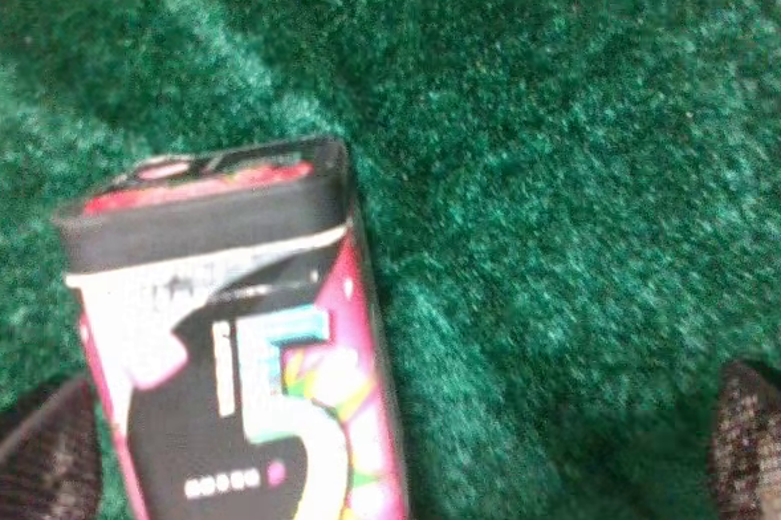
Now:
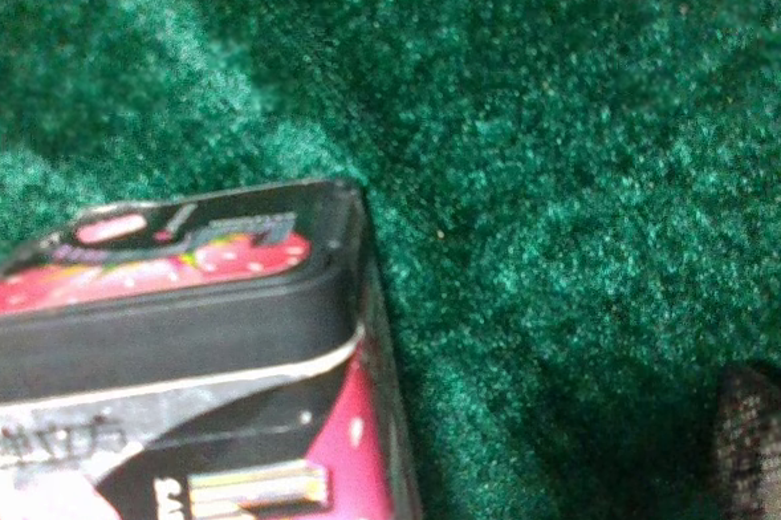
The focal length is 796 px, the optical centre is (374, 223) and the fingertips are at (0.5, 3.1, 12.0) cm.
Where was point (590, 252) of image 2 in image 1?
[516, 191]
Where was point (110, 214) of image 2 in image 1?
[160, 163]
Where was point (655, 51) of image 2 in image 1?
[555, 38]
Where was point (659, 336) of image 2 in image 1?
[570, 254]
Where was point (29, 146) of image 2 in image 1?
[96, 116]
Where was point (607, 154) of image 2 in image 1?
[526, 115]
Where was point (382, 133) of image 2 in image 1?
[360, 101]
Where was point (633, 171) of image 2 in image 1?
[544, 128]
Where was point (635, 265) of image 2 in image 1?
[549, 200]
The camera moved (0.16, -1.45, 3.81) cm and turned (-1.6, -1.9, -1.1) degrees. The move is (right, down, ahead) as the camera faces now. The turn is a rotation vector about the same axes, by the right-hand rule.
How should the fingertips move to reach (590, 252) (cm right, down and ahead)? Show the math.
Same point in image 1: (516, 191)
Lens distortion: small
With the camera's turn undone = (516, 191) rotated by (1.6, 1.9, 1.1) degrees = (544, 171)
Shift in y = 171 - 252 = -81 px
Pixels from centre = 171 - 223 = -52 px
Depth = (focal length * move down - pixels from centre * move ahead) / shift = (796 * (-1.45) - (-52) * 3.81) / (-81) = (-1154.2 - (-198.12)) / (-81) = -956.08 / (-81) = 11.8 cm
Right of the camera = (x - centre x) * depth / focal length = (590 - 374) * 11.8 / 796 = 3.2 cm
Down from the camera = (y - centre y) * depth / focal length = (252 - 223) * 11.8 / 796 = 0.4 cm
Offset = (right, down, depth) - fingertips = (3.2, 0.4, 11.8) - (0.5, 3.1, 12.0) = (2.7, -2.7, -0.2) cm
Between the fingers? no
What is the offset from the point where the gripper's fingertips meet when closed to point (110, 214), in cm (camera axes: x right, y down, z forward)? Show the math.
Same point in image 1: (160, 163)
Lens distortion: small
With the camera's turn undone = (160, 163) rotated by (1.6, 1.9, 1.1) degrees = (189, 137)
Shift in x = 189 - 110 = 79 px
Pixels from centre = 189 - 374 = -185 px
Depth = (focal length * move right - pixels from centre * move ahead) / shift = (796 * 0.16 - (-185) * 3.81) / 79 = (127.36 - (-704.85)) / 79 = 832.21 / 79 = 10.5 cm
Right of the camera = (x - centre x) * depth / focal length = (110 - 374) * 10.5 / 796 = -3.5 cm
Down from the camera = (y - centre y) * depth / focal length = (214 - 223) * 10.5 / 796 = -0.1 cm
Offset = (right, down, depth) - fingertips = (-3.5, -0.1, 10.5) - (0.5, 3.1, 12.0) = (-4.0, -3.2, -1.5) cm
Between the fingers? no
